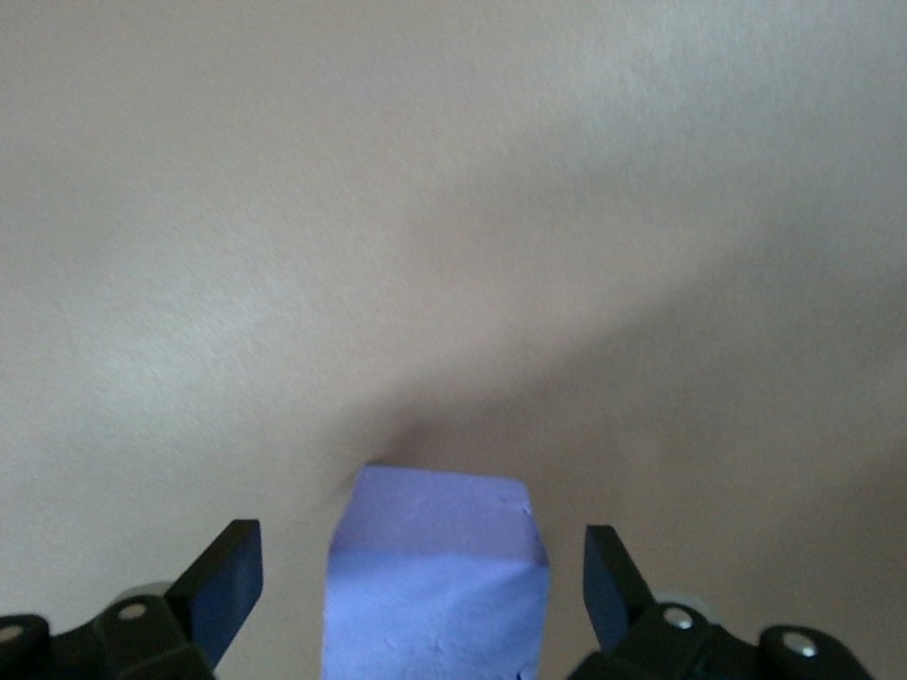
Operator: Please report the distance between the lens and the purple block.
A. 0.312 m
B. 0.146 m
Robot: B. 0.146 m
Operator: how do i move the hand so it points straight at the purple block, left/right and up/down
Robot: Right 0.004 m / down 0.003 m.
